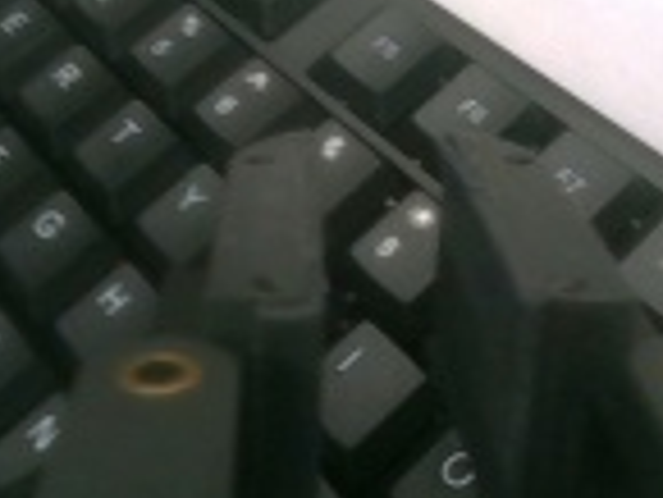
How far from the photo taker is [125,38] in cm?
17.4

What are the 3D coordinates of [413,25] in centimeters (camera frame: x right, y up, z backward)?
(1.3, 3.7, -16.0)

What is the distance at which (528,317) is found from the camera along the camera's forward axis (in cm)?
7.7

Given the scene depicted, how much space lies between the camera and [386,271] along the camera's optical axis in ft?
0.462

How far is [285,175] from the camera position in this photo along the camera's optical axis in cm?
10.1

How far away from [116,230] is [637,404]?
0.340 feet

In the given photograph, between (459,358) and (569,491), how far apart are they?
0.066ft

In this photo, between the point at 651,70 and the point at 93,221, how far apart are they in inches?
3.84

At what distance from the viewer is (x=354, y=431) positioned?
131 millimetres

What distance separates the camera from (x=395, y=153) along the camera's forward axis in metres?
0.153

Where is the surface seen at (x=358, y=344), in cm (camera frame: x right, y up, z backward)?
(0.4, -1.3, -13.7)

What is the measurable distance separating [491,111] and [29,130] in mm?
80

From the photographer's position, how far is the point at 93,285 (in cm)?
15.2

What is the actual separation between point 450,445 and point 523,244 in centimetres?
5.1

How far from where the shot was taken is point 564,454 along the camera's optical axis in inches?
3.14

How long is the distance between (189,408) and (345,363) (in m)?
0.069

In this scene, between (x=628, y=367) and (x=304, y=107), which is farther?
(x=304, y=107)

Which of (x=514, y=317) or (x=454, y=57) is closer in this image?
(x=514, y=317)

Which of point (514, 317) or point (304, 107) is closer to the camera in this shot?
point (514, 317)

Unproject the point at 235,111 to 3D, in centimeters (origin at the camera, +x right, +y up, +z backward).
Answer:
(-1.5, 2.2, -15.8)

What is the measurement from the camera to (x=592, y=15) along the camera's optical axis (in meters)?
0.178
